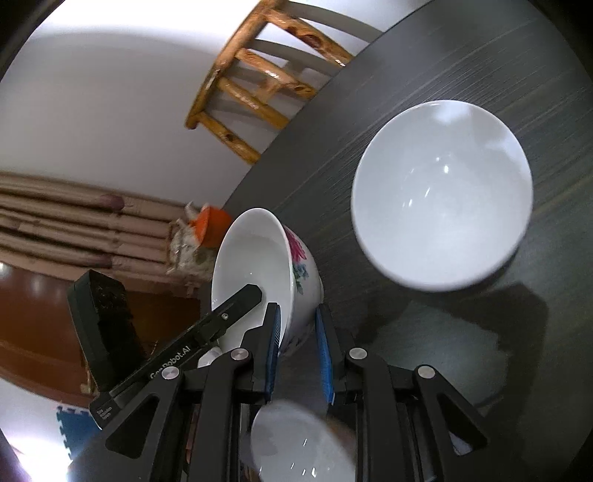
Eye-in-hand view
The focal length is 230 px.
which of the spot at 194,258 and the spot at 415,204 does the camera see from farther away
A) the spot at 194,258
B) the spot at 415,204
A
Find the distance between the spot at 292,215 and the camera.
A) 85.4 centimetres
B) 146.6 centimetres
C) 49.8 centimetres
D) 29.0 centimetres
D
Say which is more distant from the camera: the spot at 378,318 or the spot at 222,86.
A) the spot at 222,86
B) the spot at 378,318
A
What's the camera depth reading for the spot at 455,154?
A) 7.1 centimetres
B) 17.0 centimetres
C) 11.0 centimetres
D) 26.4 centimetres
C
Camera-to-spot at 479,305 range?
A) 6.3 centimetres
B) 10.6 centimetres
B
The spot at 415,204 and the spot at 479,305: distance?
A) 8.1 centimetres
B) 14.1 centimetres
A
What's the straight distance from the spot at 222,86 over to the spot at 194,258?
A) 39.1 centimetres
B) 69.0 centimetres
A
